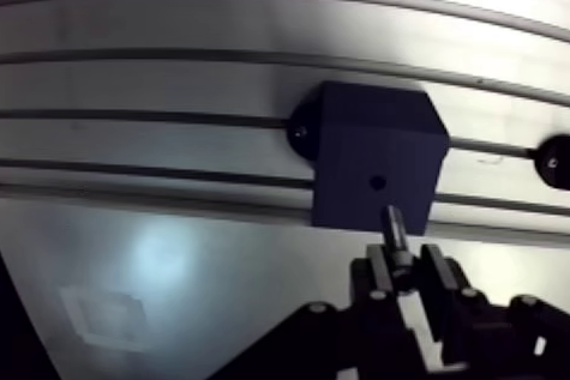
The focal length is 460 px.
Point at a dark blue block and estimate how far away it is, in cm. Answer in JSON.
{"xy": [373, 138], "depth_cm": 25.9}
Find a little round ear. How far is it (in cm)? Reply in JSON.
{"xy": [299, 131], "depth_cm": 32.0}
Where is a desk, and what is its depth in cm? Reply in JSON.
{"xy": [175, 62], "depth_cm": 30.2}
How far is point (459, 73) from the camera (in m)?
0.309
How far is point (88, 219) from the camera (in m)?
0.372
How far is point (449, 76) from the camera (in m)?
0.310
